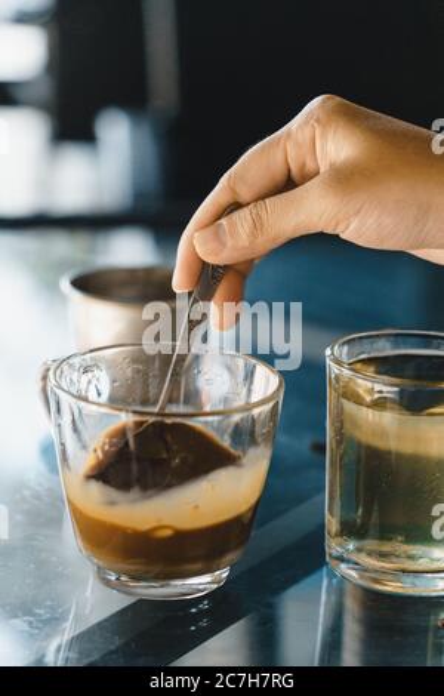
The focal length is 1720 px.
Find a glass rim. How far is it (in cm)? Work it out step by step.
Pixel: (163, 415)
Edges: (48, 379), (281, 394)
Apparent span = √((281 - 48)² + (394 - 379)²) = 233 px
Physical span ≈ 8.2 cm
Distance = focal length · physical span / apparent span = 1720 · 8.2 / 233 = 60.5 cm
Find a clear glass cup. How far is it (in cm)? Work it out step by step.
Pixel: (163, 464)
Edges: (157, 351), (169, 597)
Apparent span = √((169 - 157)² + (597 - 351)²) = 246 px
Physical span ≈ 8.4 cm
Distance = focal length · physical span / apparent span = 1720 · 8.4 / 246 = 58.7 cm
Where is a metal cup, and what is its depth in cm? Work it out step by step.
Pixel: (114, 302)
Edges: (70, 319), (170, 282)
Apparent span = √((170 - 70)² + (319 - 282)²) = 107 px
Physical span ≈ 4.8 cm
Distance = focal length · physical span / apparent span = 1720 · 4.8 / 107 = 77.2 cm
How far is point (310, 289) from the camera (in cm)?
100.1
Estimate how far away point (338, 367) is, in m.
0.620
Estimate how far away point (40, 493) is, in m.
0.705
